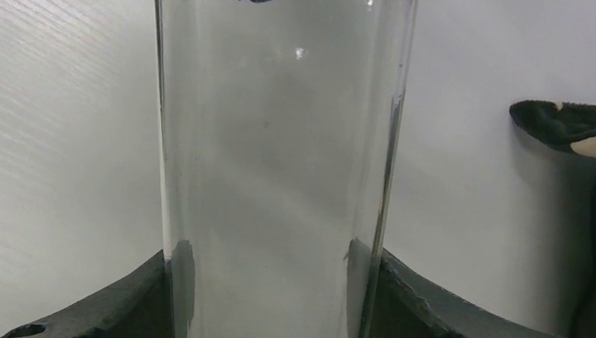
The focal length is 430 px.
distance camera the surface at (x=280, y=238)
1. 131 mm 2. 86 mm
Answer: 1. 131 mm
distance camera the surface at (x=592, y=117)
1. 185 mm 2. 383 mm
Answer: 2. 383 mm
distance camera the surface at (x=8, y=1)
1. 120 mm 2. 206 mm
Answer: 2. 206 mm
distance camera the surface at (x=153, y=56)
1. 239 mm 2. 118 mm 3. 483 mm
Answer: 1. 239 mm
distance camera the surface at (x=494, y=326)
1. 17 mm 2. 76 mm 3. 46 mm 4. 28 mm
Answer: 2. 76 mm
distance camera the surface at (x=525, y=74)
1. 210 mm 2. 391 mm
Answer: 2. 391 mm
